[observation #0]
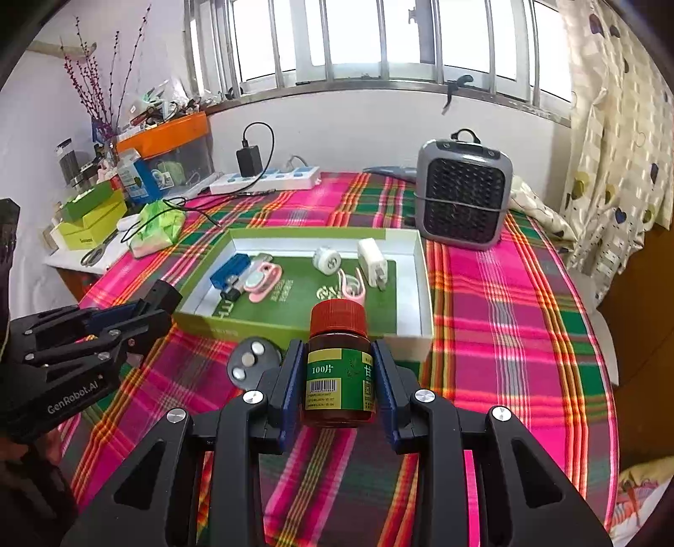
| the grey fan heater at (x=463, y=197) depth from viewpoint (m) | 0.260 |
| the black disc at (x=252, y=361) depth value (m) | 0.185 |
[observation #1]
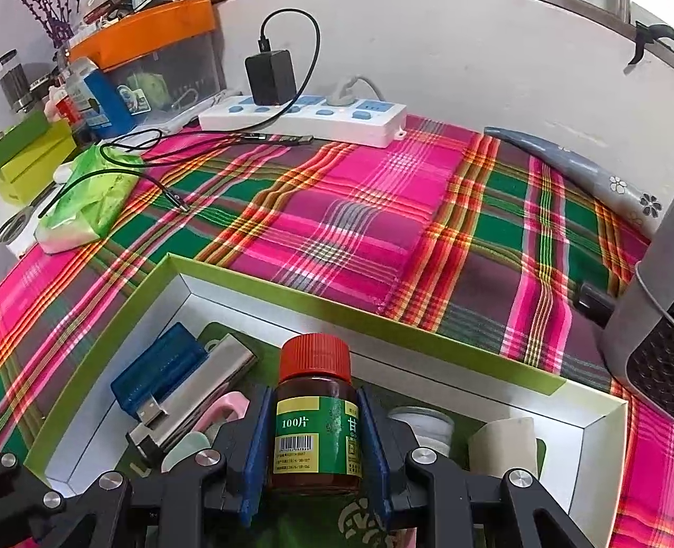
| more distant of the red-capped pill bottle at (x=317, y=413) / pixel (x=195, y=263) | pixel (x=195, y=263) |
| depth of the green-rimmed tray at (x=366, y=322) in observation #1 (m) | 0.132 |
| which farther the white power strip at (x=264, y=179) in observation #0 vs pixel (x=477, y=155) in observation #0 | white power strip at (x=264, y=179) in observation #0 |
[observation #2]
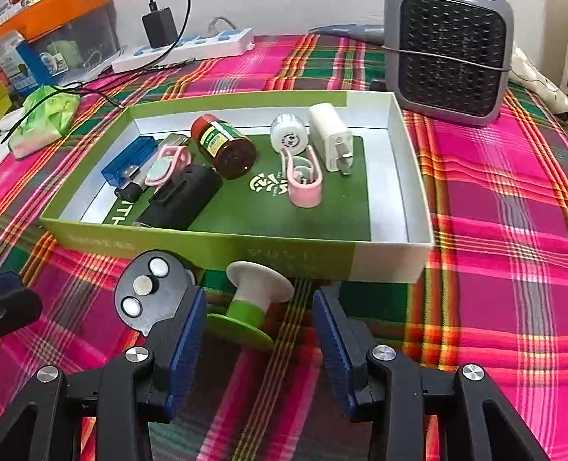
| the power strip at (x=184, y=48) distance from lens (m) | 0.400 |
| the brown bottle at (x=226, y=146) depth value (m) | 0.195 |
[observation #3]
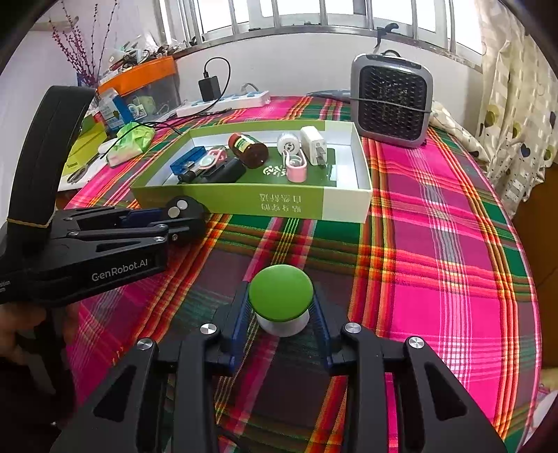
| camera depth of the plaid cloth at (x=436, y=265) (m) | 0.135 |
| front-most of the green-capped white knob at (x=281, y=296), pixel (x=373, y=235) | green-capped white knob at (x=281, y=296) |
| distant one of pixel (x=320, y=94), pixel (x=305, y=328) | pixel (x=320, y=94) |
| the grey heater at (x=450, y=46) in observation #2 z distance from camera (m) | 0.190 |
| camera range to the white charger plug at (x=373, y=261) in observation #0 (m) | 0.244 |
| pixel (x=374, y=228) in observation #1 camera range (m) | 0.210 |
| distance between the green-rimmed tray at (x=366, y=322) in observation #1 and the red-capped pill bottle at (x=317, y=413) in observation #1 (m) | 0.048 |
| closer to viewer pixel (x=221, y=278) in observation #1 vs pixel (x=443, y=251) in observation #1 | pixel (x=221, y=278) in observation #1 |
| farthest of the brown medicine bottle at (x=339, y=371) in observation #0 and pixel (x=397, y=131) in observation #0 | pixel (x=397, y=131) in observation #0 |
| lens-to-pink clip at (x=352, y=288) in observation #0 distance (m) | 0.246 |
